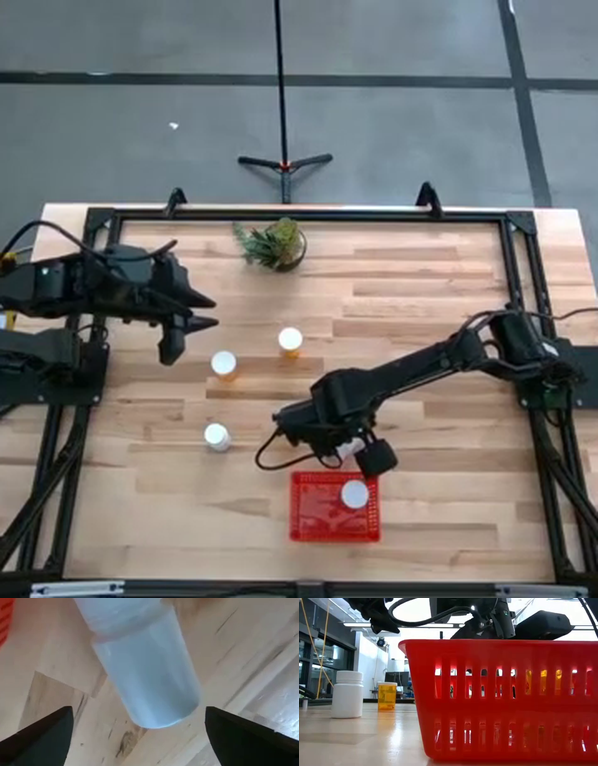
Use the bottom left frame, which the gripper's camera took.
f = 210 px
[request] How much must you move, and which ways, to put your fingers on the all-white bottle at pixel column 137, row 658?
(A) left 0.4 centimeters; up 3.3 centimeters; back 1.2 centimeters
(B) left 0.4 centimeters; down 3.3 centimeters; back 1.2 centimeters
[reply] A
